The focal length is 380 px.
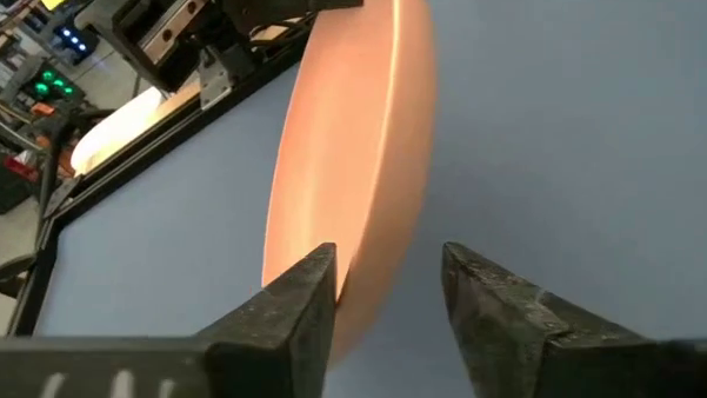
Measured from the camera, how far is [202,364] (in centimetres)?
3.4

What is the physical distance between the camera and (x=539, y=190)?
249 mm

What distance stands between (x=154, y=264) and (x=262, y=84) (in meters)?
0.273

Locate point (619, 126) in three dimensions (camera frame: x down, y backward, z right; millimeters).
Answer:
(-48, -248, 177)

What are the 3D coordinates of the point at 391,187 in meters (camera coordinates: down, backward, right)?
(-0.003, -0.097, 0.010)

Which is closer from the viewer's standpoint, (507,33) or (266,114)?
(507,33)

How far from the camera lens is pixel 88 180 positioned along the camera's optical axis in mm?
591

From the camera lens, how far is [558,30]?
32.7cm

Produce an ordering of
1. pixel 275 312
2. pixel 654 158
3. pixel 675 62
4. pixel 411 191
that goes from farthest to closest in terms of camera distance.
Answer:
pixel 675 62, pixel 654 158, pixel 411 191, pixel 275 312

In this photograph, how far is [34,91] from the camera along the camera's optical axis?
365.6 centimetres

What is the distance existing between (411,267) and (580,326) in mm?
202

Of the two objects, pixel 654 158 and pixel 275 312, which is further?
pixel 654 158

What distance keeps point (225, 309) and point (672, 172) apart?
32.8cm

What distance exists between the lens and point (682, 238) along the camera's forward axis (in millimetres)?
195

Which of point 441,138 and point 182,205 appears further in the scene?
point 182,205

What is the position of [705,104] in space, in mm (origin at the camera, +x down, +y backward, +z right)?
(-58, -230, 217)

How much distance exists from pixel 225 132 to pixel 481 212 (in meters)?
0.366

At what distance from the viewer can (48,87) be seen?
3.692 metres

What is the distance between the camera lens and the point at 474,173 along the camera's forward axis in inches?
11.06

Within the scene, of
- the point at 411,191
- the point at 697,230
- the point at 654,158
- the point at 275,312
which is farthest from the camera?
the point at 654,158

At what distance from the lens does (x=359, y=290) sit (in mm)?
101

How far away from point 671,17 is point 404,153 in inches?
12.32

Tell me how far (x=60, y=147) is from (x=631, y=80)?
9.328ft
